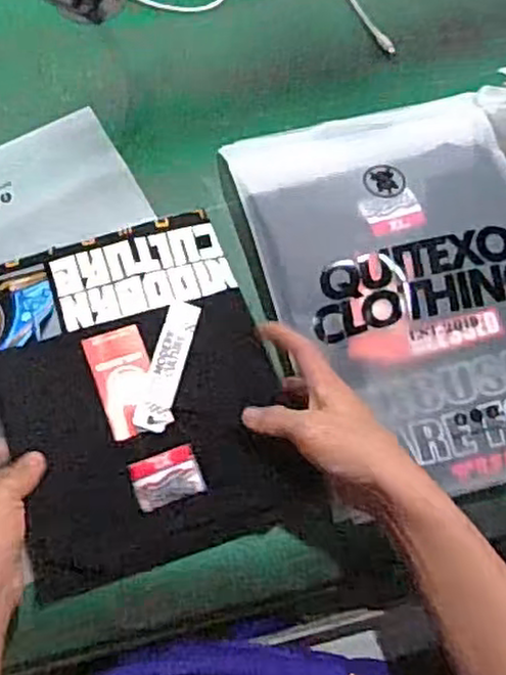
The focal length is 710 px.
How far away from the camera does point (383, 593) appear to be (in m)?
0.59

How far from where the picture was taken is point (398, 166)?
646 mm

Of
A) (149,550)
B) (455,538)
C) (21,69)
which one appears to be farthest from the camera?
(21,69)

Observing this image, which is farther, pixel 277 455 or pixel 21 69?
pixel 21 69

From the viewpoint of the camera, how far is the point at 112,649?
569mm

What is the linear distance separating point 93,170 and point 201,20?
211mm

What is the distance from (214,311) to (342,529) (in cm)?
20.4

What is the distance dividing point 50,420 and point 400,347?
11.46 inches

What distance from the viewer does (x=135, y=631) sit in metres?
0.58

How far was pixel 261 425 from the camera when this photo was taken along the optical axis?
0.53 m

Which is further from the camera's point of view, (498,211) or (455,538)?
(498,211)

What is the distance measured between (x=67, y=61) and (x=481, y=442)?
52.3 centimetres

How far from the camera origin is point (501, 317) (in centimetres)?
61.9

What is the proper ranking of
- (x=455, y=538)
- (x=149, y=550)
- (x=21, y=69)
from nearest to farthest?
1. (x=455, y=538)
2. (x=149, y=550)
3. (x=21, y=69)

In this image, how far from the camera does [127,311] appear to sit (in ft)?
2.00

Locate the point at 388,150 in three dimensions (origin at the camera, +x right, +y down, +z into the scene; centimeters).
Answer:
(12.0, -17.2, 65.4)

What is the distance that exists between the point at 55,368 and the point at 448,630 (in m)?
0.34

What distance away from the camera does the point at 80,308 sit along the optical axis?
0.60m

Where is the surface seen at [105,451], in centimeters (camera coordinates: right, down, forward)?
(-12.3, 9.1, 58.5)

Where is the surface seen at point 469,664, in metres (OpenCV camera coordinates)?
(0.128, 0.196, 0.476)

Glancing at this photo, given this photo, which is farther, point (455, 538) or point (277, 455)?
point (277, 455)

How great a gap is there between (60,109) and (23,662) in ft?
1.60

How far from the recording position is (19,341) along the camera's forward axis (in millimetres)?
581
